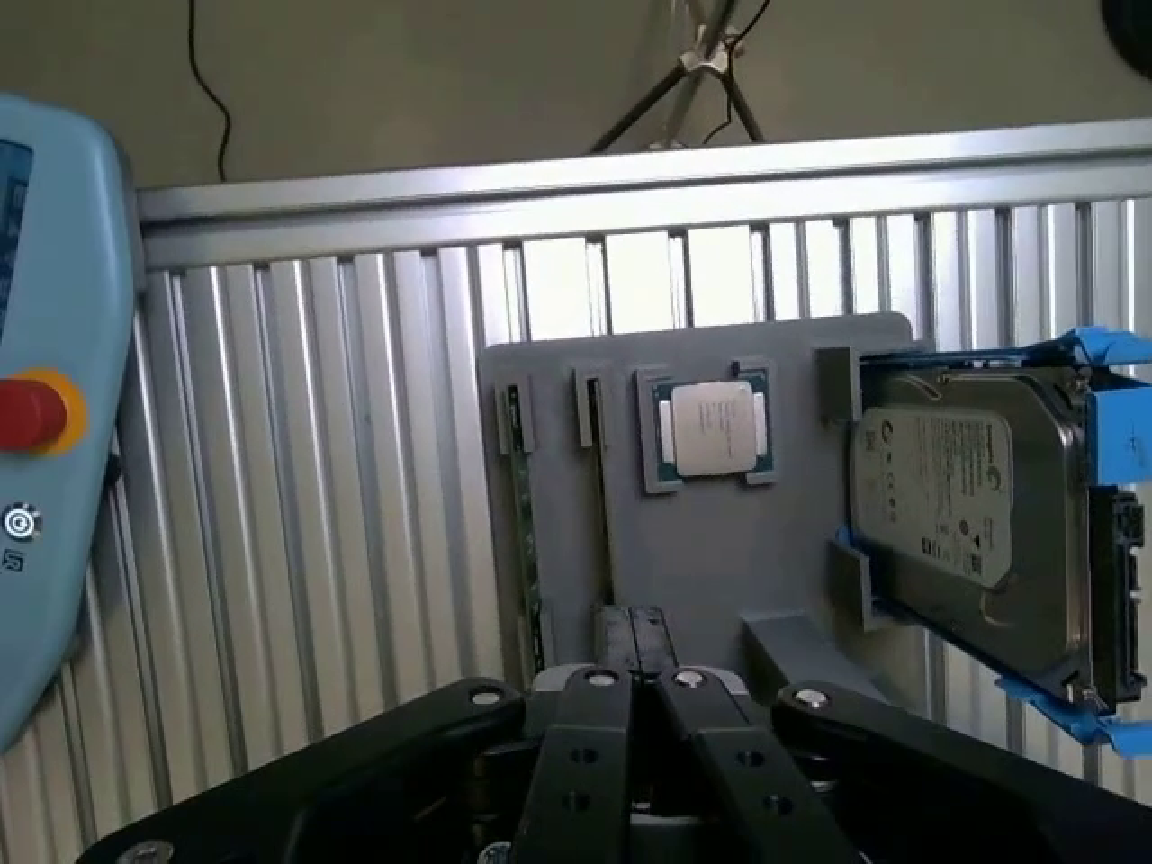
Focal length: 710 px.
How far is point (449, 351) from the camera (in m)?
0.345
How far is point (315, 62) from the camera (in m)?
1.167
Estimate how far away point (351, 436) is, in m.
0.348
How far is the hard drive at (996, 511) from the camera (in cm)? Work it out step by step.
Actual size ≈ 10.3 cm
Opposite edges: (996, 364), (996, 668)
Size in pixels = 668 - 364 = 304 px
Depth = focal length * actual size / size in pixels = 710 * 10.3 / 304 = 24.1 cm
